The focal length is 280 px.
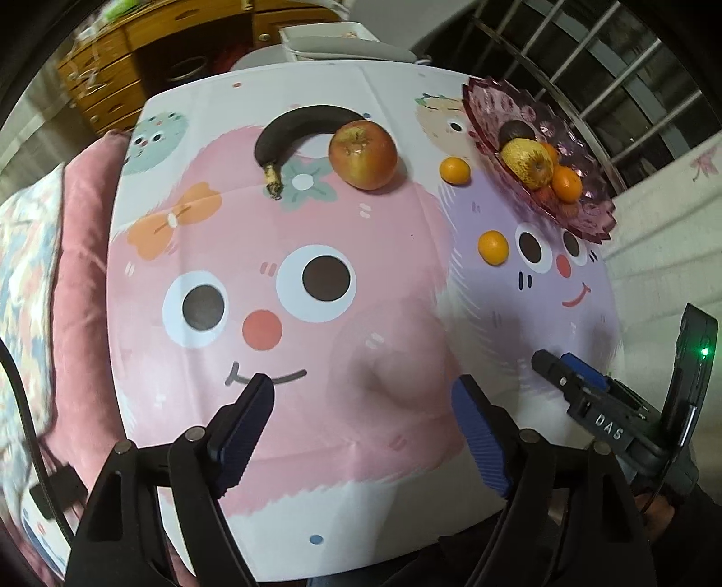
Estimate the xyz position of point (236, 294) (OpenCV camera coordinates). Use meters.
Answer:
(-0.104, -0.010, 0.220)

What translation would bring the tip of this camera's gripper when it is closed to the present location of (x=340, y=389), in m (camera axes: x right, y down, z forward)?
(-0.016, 0.032, 0.089)

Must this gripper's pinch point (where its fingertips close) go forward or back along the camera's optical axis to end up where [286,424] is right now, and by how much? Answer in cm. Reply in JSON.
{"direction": "forward", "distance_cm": 7.6}

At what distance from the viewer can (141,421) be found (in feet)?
0.591

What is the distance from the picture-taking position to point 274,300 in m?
0.225

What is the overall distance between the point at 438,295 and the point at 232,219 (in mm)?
206

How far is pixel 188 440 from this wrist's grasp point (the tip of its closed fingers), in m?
0.083

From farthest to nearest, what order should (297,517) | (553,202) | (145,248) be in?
(553,202)
(145,248)
(297,517)

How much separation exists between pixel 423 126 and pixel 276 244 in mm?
244

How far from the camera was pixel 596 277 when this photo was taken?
0.306 meters

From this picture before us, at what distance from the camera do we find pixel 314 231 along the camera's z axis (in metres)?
0.243

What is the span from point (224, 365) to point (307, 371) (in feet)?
0.229

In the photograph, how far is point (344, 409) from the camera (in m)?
0.216

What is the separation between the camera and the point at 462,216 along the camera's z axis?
27.5cm

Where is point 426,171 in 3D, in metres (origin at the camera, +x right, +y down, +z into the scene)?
(0.075, -0.151, 0.279)

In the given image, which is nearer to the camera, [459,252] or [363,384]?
[363,384]

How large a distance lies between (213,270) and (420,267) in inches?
7.40

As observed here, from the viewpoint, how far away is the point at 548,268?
0.936 feet

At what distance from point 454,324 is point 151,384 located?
284 millimetres

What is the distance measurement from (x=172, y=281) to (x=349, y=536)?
0.285m

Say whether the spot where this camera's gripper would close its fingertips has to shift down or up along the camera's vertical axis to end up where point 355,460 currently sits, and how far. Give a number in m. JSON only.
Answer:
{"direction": "down", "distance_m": 0.095}

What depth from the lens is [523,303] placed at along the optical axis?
10.51 inches

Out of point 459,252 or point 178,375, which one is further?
point 459,252

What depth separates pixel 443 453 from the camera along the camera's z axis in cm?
22.2

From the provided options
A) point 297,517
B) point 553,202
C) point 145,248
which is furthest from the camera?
point 553,202

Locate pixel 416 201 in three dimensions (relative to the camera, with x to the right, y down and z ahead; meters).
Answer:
(0.058, -0.109, 0.268)

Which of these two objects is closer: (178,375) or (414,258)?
(178,375)
